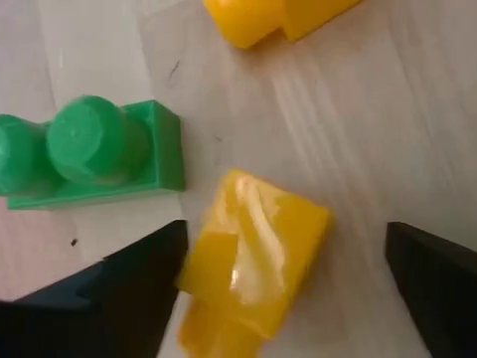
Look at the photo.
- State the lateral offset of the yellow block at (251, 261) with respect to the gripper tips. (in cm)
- 1.3 cm left
